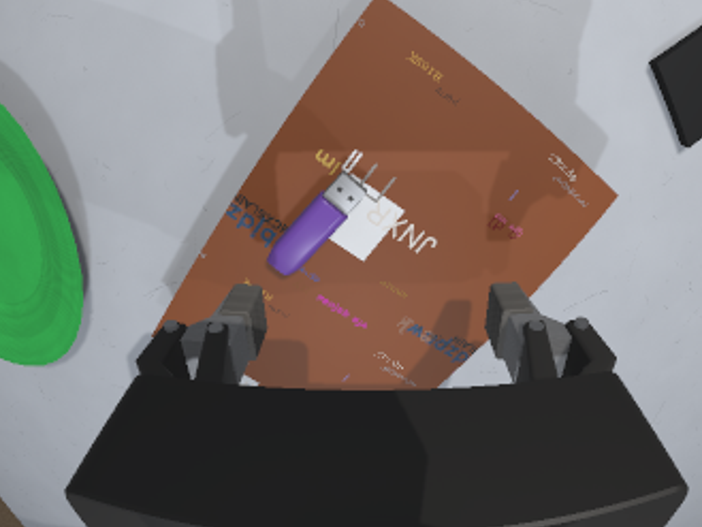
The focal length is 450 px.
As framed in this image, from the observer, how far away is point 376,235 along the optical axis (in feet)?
0.590

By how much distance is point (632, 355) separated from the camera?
243 millimetres

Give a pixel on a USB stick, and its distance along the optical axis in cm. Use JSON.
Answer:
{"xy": [316, 225], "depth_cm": 16.8}

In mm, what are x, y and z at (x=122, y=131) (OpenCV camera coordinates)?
(-114, -61, 195)

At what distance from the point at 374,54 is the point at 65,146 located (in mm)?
171

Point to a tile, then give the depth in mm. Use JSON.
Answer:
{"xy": [698, 82], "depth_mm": 159}

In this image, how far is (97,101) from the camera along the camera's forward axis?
0.617 ft

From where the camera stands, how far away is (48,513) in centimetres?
41.0

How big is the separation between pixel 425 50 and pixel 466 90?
21 mm

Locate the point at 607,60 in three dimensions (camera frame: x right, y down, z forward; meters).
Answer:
(0.118, -0.089, 0.166)

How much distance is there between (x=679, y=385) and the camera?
258 mm

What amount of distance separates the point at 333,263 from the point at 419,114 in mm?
70

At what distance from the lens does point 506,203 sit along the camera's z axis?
171mm

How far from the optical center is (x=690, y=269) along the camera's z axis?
0.704ft

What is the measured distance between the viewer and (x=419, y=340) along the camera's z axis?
0.203 m

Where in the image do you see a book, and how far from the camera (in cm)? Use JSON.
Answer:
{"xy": [412, 225], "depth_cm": 17.7}
